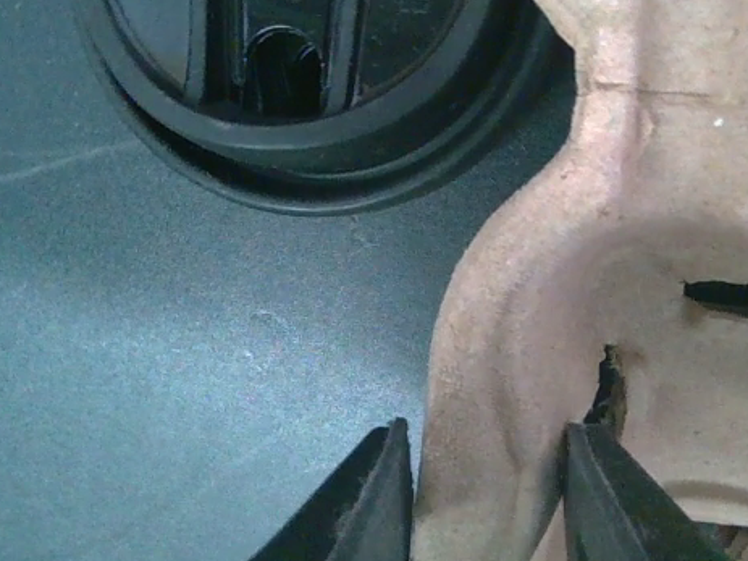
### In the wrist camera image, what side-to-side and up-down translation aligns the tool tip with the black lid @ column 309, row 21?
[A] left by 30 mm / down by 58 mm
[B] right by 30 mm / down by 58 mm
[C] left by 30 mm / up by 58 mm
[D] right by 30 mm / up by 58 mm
C

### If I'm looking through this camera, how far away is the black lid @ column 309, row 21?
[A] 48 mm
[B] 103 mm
B

